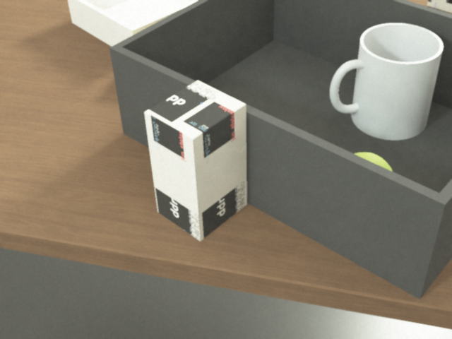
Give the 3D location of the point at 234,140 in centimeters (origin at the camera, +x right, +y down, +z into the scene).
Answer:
(0.8, -2.7, 62.0)

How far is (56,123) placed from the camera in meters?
0.815

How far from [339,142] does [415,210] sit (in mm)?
238

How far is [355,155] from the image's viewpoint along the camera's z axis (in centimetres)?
56.3

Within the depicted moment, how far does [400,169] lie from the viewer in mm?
725

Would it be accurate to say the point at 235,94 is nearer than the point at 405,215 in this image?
No

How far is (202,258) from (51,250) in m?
0.163

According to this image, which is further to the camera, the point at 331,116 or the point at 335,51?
the point at 335,51

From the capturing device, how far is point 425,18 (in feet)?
2.522

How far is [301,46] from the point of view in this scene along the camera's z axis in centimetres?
92.2

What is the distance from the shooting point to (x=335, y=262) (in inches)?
24.75

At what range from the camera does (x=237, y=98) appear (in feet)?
2.758

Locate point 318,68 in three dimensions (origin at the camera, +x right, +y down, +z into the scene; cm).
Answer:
(12.7, -13.9, 89.0)

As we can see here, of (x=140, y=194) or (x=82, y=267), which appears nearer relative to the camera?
(x=140, y=194)

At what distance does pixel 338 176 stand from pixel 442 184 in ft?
0.607

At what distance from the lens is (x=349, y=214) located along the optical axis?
596mm

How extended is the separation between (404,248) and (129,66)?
34.9 cm
